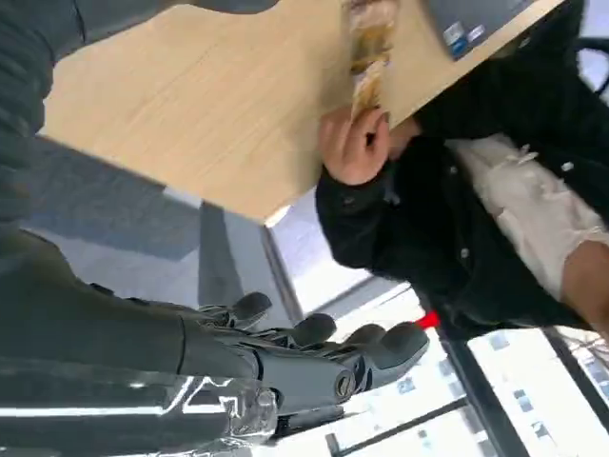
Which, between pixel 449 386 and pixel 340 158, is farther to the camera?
pixel 449 386

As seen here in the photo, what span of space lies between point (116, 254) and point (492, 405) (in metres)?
2.81

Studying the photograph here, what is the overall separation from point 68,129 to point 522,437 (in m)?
3.53

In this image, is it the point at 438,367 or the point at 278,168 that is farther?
the point at 438,367

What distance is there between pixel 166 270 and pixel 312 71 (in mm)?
1952

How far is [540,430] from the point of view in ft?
9.52

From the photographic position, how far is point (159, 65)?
0.40 m

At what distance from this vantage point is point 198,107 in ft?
1.49

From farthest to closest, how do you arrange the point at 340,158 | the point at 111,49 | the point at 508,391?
1. the point at 508,391
2. the point at 340,158
3. the point at 111,49

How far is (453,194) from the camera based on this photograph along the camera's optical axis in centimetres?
65.4

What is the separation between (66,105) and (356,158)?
320mm

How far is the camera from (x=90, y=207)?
1.63 metres

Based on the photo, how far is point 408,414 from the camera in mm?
3499

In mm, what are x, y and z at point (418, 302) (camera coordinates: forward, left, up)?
(3598, -1004, -650)

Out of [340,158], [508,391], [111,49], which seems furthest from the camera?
[508,391]

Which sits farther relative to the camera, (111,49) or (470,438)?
(470,438)

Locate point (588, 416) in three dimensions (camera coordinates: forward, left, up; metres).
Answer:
(2.784, -1.981, -1.311)

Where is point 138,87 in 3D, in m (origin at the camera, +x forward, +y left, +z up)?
(0.409, 0.163, 0.140)

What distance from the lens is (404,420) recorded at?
3506mm

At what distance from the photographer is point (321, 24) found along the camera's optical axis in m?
0.42

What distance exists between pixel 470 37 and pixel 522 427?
3.32 metres

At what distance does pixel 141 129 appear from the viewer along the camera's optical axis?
44.9cm

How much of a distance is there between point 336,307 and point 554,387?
178.9 centimetres
